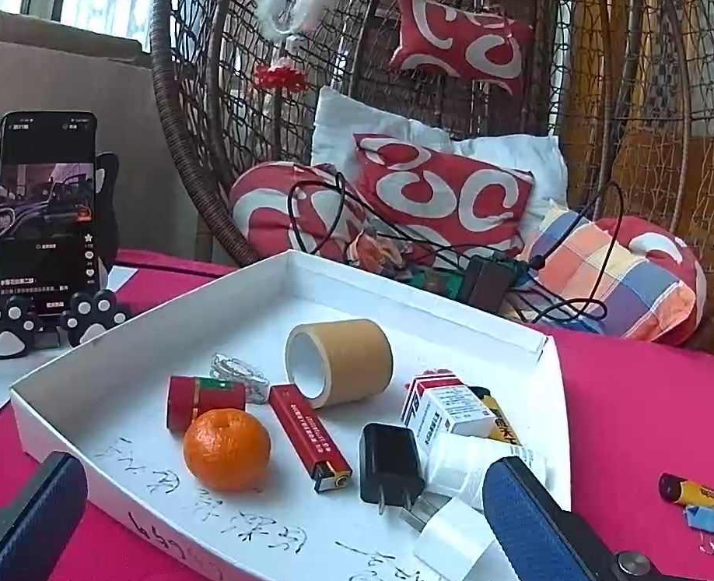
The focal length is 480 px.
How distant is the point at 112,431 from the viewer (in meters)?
0.22

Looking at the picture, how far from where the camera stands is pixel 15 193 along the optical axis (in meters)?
0.26

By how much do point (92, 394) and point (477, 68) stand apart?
1007 mm

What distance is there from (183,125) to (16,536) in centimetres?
49.0

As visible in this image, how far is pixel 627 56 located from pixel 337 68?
696 mm

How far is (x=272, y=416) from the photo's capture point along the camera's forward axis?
0.884ft

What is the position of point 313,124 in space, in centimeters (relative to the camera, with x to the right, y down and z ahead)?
(-8.2, -34.3, 94.5)

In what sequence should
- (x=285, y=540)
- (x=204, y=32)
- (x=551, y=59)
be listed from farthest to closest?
(x=551, y=59) → (x=204, y=32) → (x=285, y=540)

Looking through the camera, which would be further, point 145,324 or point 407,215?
point 407,215

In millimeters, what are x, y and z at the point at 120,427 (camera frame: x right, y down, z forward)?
(-125, 72, 225)

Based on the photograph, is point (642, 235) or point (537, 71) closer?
point (642, 235)

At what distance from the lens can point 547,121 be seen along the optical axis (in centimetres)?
106.9

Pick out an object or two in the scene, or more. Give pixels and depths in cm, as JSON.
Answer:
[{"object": "brown wicker egg chair", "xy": [462, 54], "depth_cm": 94.4}, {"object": "black-and-white cat-shaped holder", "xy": [4, 330], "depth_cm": 22.9}, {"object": "black smartphone", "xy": [47, 210], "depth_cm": 27.1}, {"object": "white tray", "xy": [104, 444], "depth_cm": 21.1}]

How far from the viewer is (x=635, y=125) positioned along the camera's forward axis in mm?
901

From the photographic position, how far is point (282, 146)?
0.87 m

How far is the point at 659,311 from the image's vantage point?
1.786 feet

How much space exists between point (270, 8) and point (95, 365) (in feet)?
2.11

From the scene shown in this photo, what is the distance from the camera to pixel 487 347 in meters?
0.40
